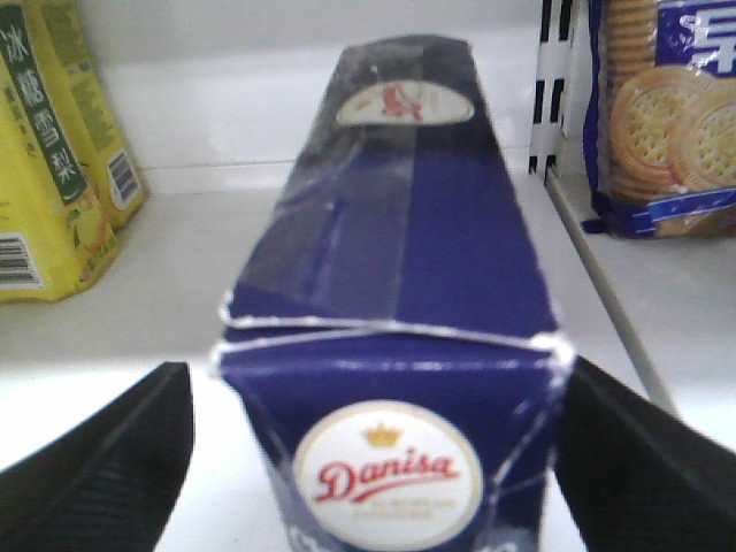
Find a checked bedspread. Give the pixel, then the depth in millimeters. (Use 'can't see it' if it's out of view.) can't see it
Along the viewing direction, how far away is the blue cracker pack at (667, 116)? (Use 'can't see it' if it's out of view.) 258mm
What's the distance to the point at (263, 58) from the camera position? 346mm
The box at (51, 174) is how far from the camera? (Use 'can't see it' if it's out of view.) 279mm
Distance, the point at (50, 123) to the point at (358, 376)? 279mm
